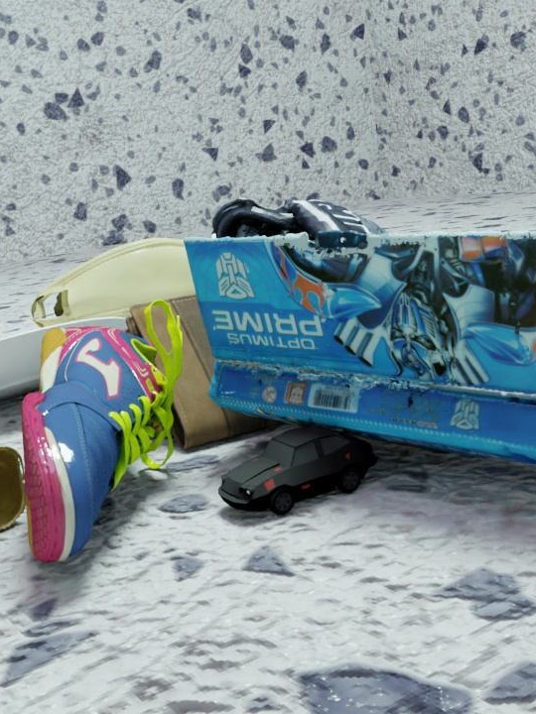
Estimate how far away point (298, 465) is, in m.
0.493
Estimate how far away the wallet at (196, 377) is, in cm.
66.5
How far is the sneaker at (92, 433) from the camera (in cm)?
52.8
